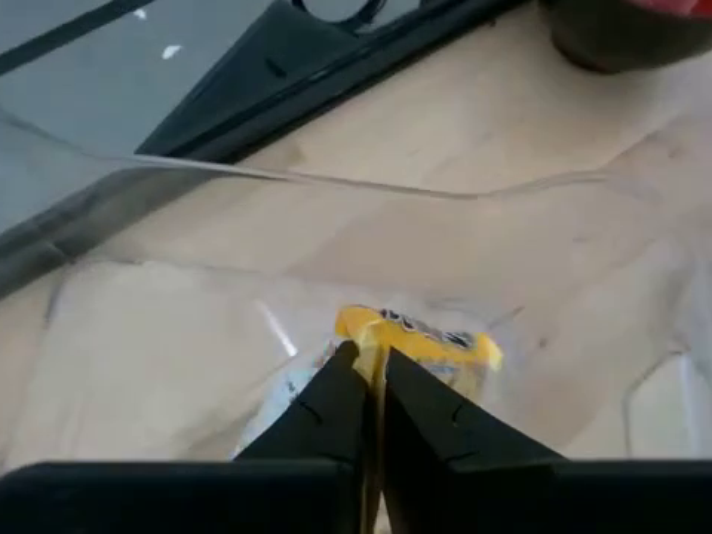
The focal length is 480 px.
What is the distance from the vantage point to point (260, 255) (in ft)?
0.779

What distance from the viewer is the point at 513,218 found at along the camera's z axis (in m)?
0.252

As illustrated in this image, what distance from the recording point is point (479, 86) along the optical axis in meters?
0.279

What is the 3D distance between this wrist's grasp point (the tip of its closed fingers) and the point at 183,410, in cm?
13.6

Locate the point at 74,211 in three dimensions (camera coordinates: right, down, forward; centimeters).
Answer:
(-14.2, -2.8, 23.1)

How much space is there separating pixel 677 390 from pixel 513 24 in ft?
0.716

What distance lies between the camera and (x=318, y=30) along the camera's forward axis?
0.914 feet

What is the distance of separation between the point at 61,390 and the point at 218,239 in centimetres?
10.1

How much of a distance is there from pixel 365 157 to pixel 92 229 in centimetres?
14.7

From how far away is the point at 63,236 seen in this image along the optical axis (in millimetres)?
229

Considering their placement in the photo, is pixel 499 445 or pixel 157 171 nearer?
pixel 499 445

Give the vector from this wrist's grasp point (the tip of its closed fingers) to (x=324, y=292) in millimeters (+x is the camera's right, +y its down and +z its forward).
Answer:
(-17, -8, 123)

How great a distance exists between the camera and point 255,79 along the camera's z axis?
0.867ft

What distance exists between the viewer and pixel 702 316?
0.793ft

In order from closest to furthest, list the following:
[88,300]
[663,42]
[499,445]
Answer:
[499,445], [88,300], [663,42]

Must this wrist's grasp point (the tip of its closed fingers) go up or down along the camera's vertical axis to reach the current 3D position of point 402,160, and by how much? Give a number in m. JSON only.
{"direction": "up", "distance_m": 0.077}

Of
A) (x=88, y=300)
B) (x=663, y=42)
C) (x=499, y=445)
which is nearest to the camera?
(x=499, y=445)

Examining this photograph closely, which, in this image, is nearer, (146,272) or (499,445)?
(499,445)

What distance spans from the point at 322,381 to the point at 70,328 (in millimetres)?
190

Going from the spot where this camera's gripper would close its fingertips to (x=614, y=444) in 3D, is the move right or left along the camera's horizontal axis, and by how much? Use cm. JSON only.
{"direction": "right", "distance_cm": 11.2}

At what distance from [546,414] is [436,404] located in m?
0.169

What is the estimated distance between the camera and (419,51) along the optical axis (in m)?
0.282

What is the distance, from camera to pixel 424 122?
26.9cm

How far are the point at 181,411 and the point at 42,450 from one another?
0.063 meters

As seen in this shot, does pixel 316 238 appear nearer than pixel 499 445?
No

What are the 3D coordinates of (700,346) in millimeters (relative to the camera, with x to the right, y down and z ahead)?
(160, 37, 237)

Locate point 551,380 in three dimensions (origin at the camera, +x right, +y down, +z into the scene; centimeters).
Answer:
(8.8, 5.2, 22.5)
